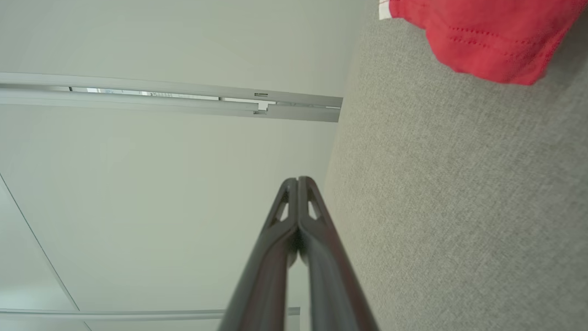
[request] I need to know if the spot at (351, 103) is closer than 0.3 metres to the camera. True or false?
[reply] false
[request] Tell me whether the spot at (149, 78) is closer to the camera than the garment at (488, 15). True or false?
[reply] false
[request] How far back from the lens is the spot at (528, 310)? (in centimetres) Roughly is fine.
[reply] roughly 13 centimetres
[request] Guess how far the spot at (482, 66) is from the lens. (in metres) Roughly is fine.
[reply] roughly 0.12 metres
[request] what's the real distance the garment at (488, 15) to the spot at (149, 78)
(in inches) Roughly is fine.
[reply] roughly 28 inches
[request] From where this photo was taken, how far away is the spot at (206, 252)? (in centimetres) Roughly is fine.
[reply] roughly 101 centimetres
